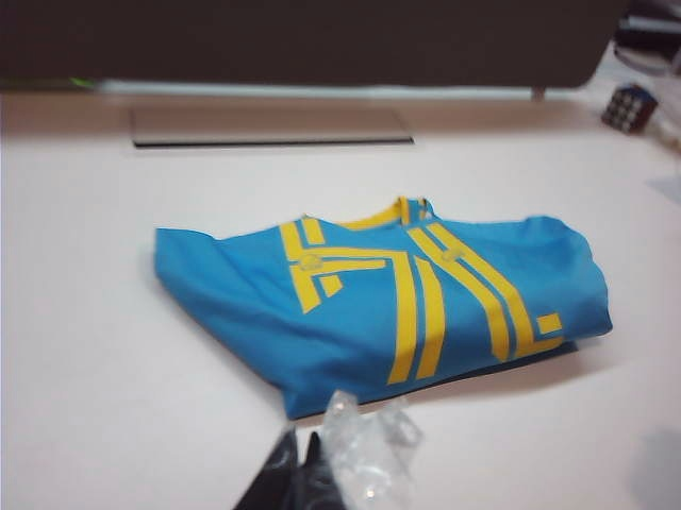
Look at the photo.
What's the camera's distance to the spot at x=407, y=20? Use centimeters. Round it. Return JSON. -> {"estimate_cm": 69}
Of the spot at x=436, y=60 and the spot at x=352, y=300, which lies nearer to the camera? Return JSON. -> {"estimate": "spot at x=352, y=300"}
What's farther from the viewpoint: the spot at x=132, y=405 or the spot at x=197, y=274? Return JSON. -> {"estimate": "spot at x=197, y=274"}
Work out how far the spot at x=354, y=277 is from the camera's viewpoint. Use centimeters. Round it. Return JSON. -> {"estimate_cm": 41}
Camera distance of the spot at x=76, y=466? Use centimeters. Round it. Return JSON. -> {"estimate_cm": 31}
